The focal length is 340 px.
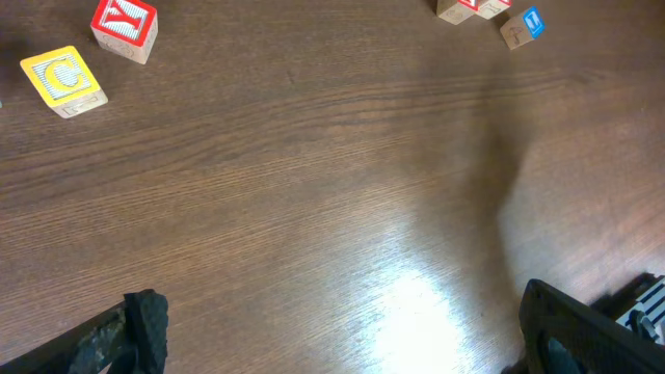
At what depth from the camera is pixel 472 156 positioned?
0.388 metres

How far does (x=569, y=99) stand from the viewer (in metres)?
0.476

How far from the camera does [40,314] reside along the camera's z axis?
0.710 feet

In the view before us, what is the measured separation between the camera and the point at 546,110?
452mm

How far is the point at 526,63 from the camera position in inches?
17.23

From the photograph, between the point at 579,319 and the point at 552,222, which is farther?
the point at 552,222

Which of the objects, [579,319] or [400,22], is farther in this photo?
[400,22]

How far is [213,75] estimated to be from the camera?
0.887 feet

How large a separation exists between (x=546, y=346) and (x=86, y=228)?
0.873ft

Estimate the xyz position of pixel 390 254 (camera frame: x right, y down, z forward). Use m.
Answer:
(0.057, 0.066, 0.334)

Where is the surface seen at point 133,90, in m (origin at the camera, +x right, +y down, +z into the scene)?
(-0.146, -0.071, 0.246)

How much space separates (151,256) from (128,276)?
20 mm

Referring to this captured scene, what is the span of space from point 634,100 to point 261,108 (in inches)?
24.64

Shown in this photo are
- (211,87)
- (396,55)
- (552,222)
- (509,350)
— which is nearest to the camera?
(211,87)

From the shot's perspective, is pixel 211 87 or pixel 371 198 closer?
pixel 211 87

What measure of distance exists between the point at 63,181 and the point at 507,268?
445 millimetres

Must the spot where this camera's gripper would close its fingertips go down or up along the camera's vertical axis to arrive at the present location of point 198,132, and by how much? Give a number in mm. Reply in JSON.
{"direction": "up", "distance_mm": 77}

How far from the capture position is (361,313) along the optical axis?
31.7cm

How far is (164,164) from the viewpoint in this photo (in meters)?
0.252

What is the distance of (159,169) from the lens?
0.250 meters

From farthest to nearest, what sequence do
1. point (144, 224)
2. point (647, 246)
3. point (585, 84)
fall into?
point (647, 246)
point (585, 84)
point (144, 224)

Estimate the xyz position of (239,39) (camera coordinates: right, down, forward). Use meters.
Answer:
(-0.078, -0.123, 0.281)

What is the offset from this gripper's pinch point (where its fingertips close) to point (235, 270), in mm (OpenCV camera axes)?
(-77, 33, 175)

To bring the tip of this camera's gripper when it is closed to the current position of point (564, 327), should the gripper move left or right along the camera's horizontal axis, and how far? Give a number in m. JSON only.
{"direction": "right", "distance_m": 0.051}

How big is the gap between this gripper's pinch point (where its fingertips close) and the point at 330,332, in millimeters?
229

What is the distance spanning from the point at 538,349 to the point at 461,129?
33.3 cm

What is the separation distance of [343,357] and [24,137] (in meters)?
0.296
